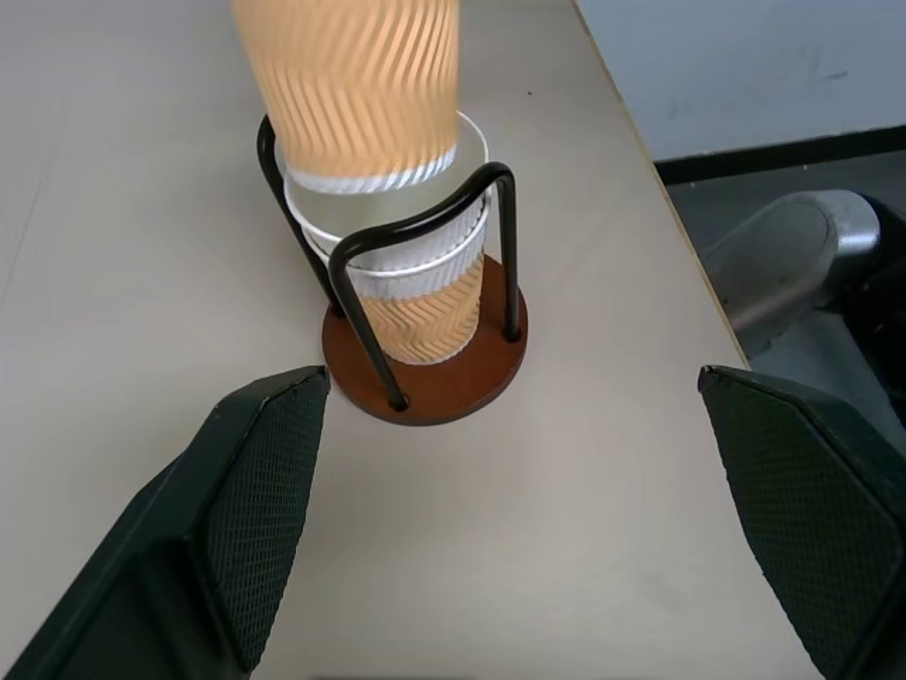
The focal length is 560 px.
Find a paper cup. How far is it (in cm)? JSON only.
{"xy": [357, 77], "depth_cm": 14.1}
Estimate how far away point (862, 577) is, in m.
0.06
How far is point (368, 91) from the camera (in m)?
0.14
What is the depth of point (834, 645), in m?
0.07
